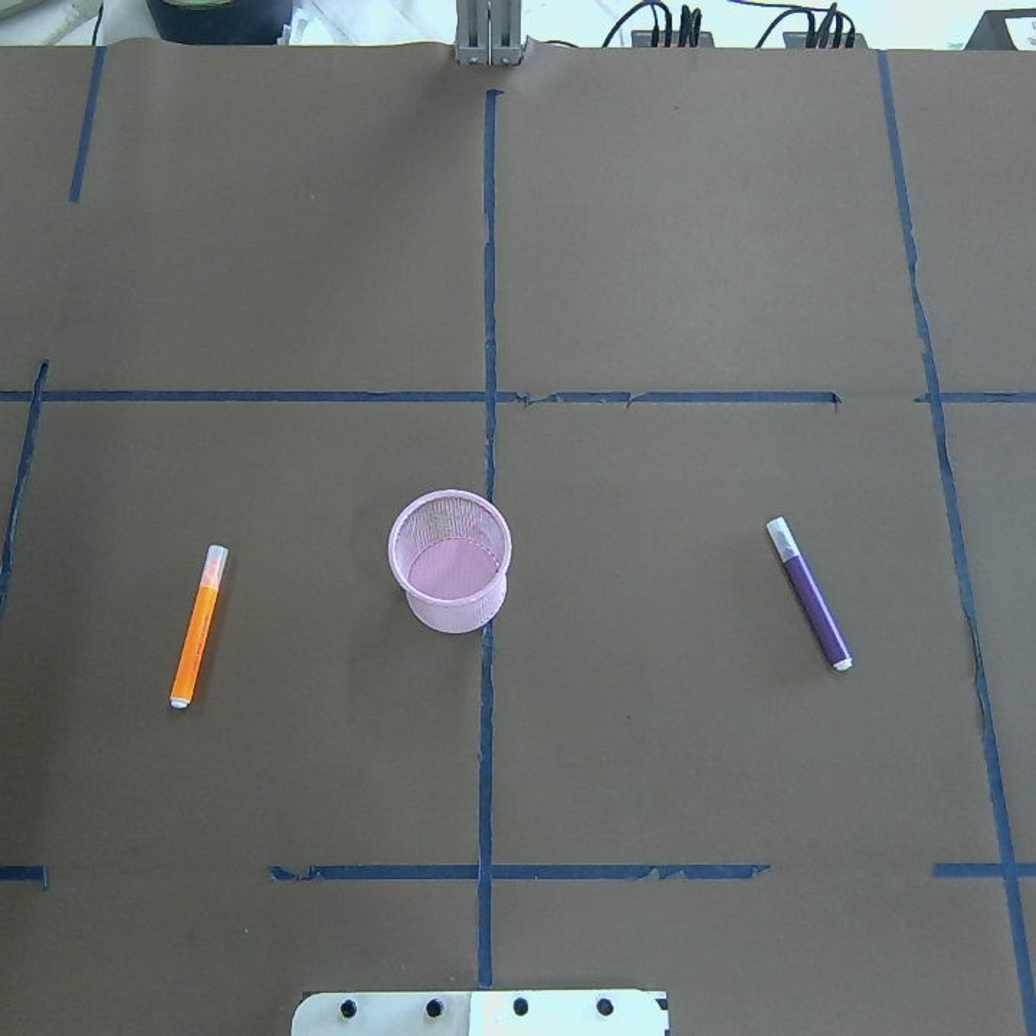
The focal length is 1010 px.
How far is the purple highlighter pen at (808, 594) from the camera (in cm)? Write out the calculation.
True size ~ 13.6 cm
Edge pixels: (772, 518), (844, 669)
Size in the image = sqrt((844 - 772)**2 + (669 - 518)**2) = 167 px
Distance = focal length * true size / size in the image = 1010 * 13.6 / 167 = 82.3 cm
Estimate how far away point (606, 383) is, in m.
0.899
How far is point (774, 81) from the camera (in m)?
1.027
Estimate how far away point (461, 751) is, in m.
0.787
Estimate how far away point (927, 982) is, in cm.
73.4
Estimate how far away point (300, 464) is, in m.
0.873
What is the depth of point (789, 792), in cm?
78.2
